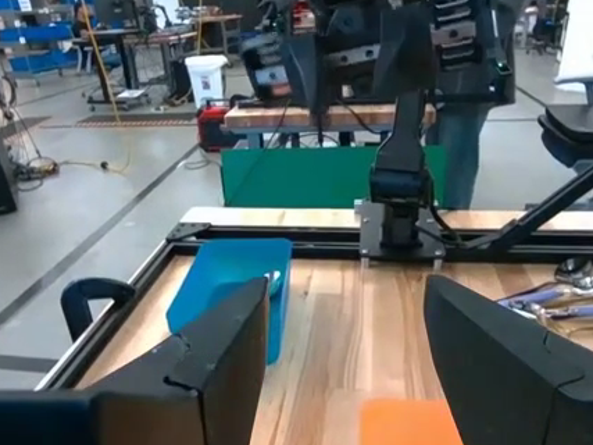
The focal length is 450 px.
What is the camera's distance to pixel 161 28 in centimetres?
524.4

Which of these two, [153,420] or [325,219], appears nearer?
[153,420]

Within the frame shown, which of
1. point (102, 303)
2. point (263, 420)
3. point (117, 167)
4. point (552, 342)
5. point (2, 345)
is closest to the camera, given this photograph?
point (552, 342)

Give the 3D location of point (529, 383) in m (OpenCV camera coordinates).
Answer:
(0.034, 0.023, 0.064)

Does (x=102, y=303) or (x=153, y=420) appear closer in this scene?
(x=153, y=420)

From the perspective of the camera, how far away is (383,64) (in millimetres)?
292

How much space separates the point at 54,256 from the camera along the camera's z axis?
2.65 meters

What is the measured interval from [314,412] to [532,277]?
37.7 centimetres

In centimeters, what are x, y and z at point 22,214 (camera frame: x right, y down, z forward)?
(-193.9, -5.5, 322.7)

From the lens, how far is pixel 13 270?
2539mm

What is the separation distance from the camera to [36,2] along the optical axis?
516.2 cm

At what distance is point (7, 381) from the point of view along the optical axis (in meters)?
1.77

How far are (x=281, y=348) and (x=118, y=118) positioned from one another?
5481 mm

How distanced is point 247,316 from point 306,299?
54.3cm

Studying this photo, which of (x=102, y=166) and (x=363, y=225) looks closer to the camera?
(x=363, y=225)

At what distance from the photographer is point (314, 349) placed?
0.53m

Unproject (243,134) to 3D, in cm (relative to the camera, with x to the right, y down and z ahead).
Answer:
(-21.3, -35.9, 183.3)

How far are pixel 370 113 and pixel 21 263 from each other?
7.176 feet

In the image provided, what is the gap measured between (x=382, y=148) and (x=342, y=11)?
0.32 meters

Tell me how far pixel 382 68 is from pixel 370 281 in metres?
0.40

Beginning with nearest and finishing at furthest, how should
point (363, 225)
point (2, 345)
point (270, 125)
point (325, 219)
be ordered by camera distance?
1. point (363, 225)
2. point (325, 219)
3. point (270, 125)
4. point (2, 345)

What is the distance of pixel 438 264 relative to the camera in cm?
65.7

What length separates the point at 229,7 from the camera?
5.14 m
